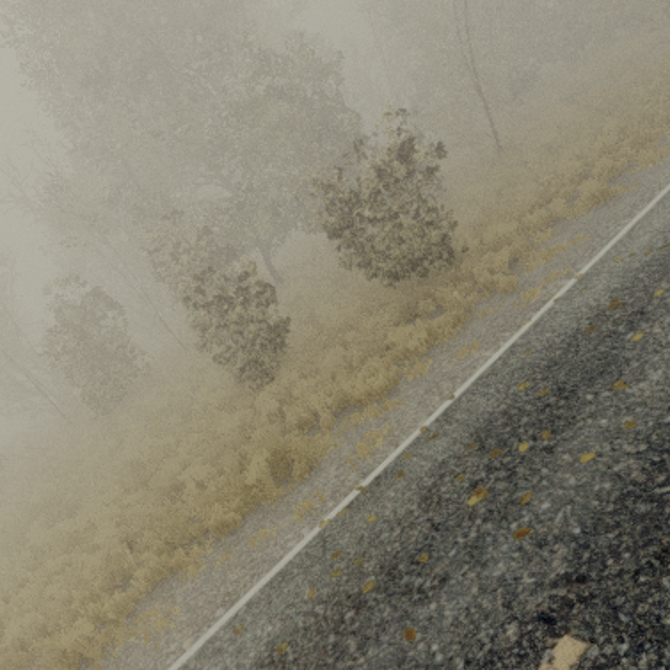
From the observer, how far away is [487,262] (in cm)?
1181

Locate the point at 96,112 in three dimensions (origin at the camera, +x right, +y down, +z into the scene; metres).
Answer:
(-7.83, -7.10, 19.25)

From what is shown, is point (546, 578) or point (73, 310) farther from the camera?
point (73, 310)

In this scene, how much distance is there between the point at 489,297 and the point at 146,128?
13.5 meters

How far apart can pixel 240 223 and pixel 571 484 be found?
689 inches

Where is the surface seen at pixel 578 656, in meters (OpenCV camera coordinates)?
(1.62, 2.15, 3.64)

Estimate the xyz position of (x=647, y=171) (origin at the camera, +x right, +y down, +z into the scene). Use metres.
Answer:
(6.34, -3.22, 12.60)

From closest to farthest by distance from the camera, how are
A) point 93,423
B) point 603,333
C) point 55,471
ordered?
point 603,333
point 55,471
point 93,423

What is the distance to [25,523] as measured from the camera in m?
13.6

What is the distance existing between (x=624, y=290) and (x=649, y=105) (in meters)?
11.6

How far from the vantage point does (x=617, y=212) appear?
37.6ft

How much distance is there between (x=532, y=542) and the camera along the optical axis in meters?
4.75

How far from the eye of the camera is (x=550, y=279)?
10113 mm

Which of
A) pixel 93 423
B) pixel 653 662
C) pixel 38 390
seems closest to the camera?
pixel 653 662

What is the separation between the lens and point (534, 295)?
32.8 feet

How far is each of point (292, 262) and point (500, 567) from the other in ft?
78.9

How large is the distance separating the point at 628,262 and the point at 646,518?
5346mm

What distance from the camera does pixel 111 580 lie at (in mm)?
8865

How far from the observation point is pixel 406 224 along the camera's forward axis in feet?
41.8

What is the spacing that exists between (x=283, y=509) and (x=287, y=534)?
0.68 m

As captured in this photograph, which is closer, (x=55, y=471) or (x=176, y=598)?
(x=176, y=598)

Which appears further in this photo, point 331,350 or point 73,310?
point 73,310

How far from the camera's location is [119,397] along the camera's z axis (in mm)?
21187
